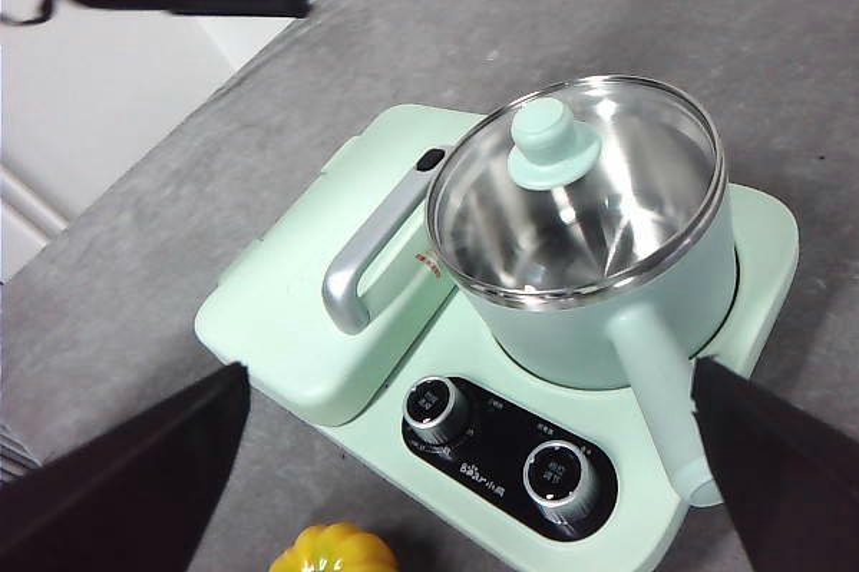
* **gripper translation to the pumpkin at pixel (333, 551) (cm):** 7.7 to the left, 22.7 down and 16.7 forward
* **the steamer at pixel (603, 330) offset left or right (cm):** 6.2 to the right
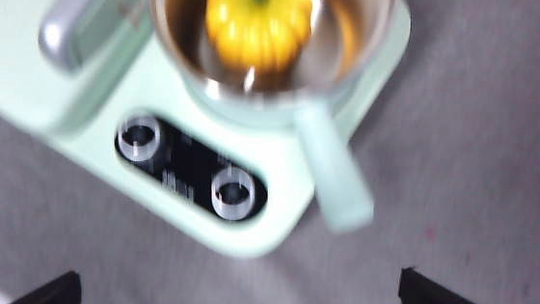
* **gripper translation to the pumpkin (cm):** 1.4 to the right, 7.3 up and 22.3 forward
